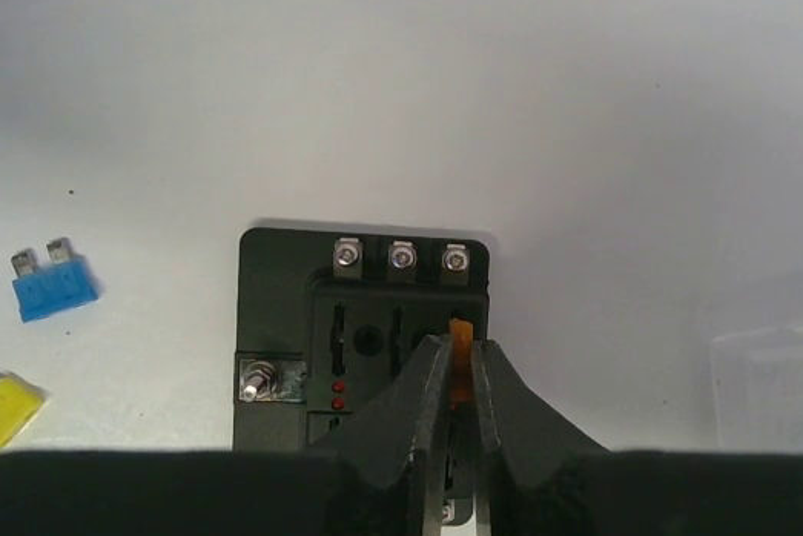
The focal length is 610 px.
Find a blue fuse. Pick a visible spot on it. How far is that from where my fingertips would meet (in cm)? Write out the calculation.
Where the fingertips would meet: at (447, 351), depth ≈ 14.9 cm
Blue fuse: at (62, 286), depth ≈ 16.5 cm
Forward = object depth − fingertip depth = 16.5 − 14.9 = 1.6 cm
Right of the fingertips ≈ -10.8 cm
Down from the fingertips ≈ -1.6 cm
Straight-line distance = √(forward² + right² + down²) = √(1.6² + (-10.8)² + (-1.6)²) = 11.0 cm
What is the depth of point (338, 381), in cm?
16.3
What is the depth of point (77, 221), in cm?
16.7
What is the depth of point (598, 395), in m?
0.187
